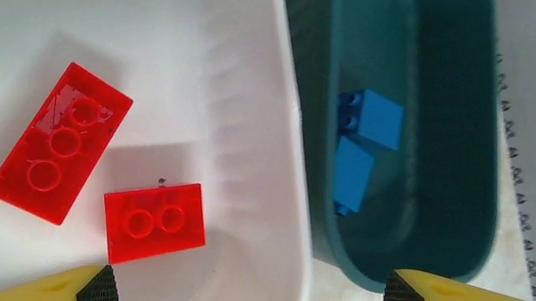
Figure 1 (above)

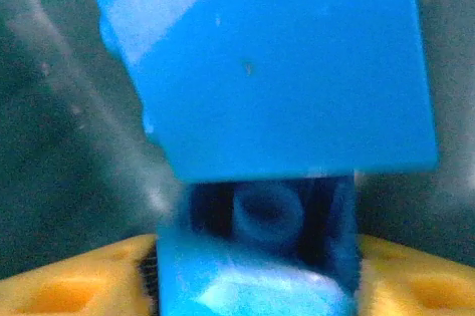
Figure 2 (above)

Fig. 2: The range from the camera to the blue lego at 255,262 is 6.7 centimetres.
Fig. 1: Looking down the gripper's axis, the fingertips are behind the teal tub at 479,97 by 21.1 centimetres.
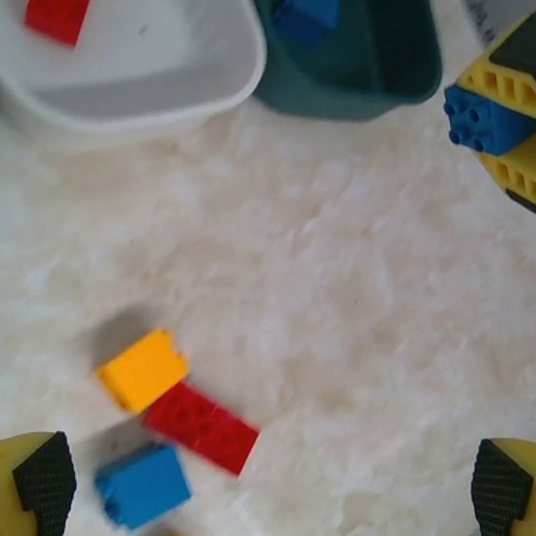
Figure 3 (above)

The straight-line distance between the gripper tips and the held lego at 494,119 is 21.2 centimetres.
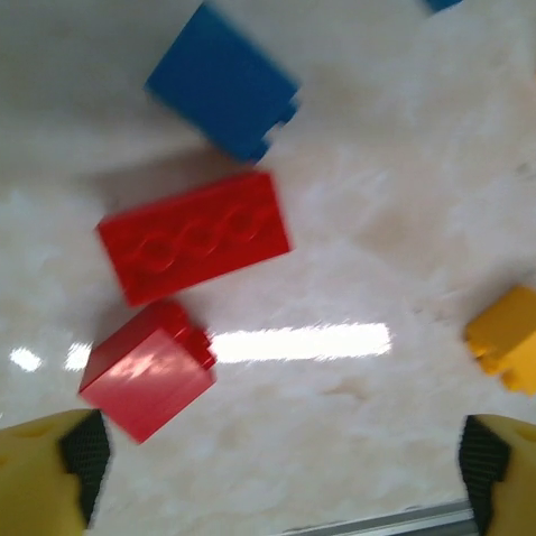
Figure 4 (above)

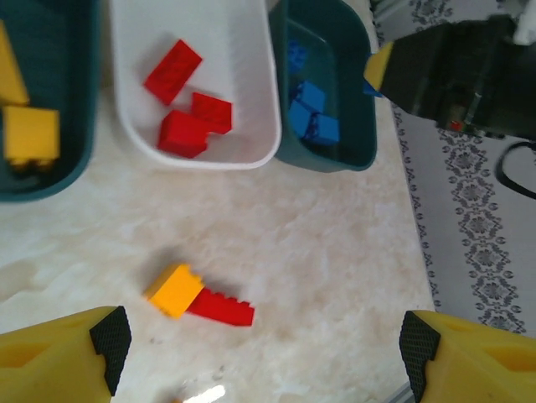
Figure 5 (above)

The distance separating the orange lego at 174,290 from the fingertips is 21.8 centimetres.
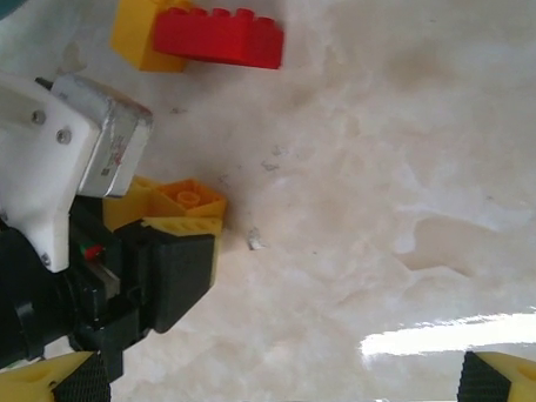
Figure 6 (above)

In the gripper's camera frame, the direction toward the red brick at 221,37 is up.
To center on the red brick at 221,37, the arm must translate left.
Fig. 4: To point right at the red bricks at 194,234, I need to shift 3.2 centimetres left and 1.5 centimetres up.
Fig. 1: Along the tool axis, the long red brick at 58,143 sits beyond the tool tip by 8.2 centimetres.
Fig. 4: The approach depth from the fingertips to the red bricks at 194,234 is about 7.8 centimetres.
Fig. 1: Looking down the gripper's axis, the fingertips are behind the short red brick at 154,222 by 8.4 centimetres.
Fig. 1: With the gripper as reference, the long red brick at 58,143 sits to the left.
